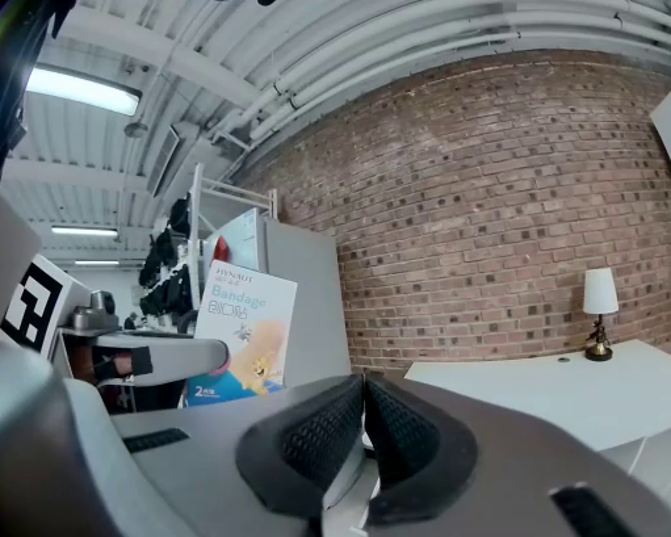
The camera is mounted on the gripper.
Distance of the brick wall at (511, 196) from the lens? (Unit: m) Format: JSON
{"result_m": 0.681}
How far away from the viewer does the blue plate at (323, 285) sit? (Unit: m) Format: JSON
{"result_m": null}
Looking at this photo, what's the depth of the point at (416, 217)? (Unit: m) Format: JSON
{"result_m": 0.948}
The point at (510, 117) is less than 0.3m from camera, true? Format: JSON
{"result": false}
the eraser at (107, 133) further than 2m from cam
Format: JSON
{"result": null}
